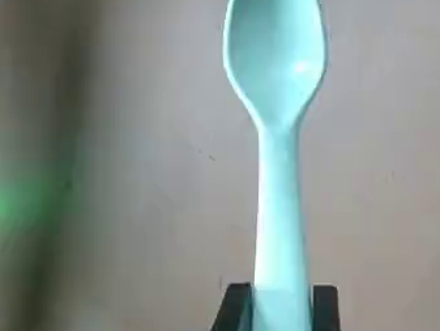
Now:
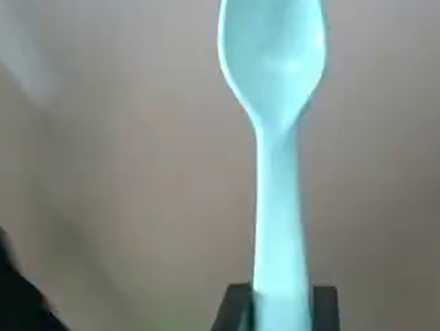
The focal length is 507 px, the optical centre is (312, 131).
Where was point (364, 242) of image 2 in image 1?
out of view
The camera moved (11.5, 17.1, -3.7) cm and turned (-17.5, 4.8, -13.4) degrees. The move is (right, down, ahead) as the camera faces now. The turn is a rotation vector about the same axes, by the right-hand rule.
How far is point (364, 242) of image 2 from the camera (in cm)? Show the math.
Match in image 1: out of view, so can't triangulate
Depth ≈ 37.5 cm
